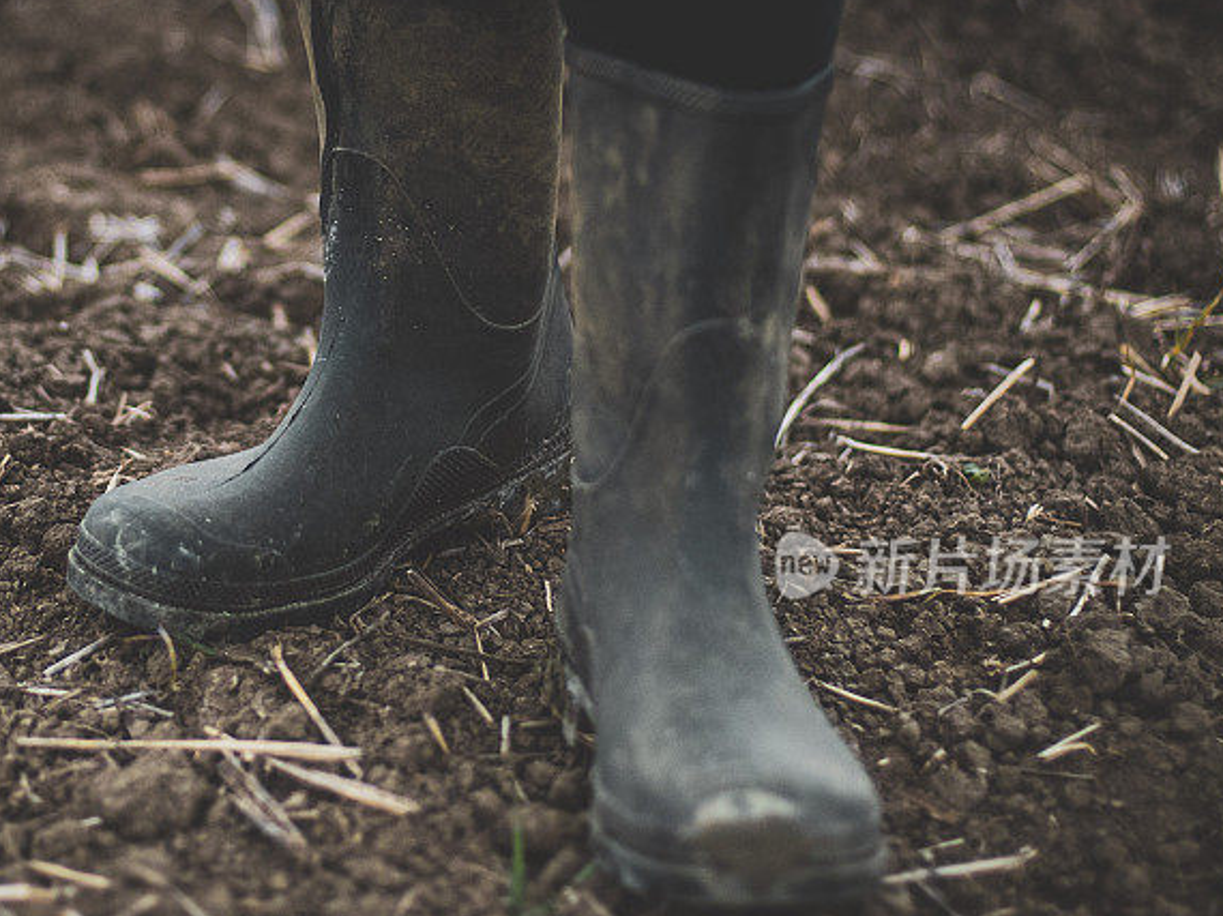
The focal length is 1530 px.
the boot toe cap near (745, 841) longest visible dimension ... 0.112 metres
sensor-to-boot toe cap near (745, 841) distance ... 0.590 metres
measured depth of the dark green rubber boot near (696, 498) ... 0.645 metres
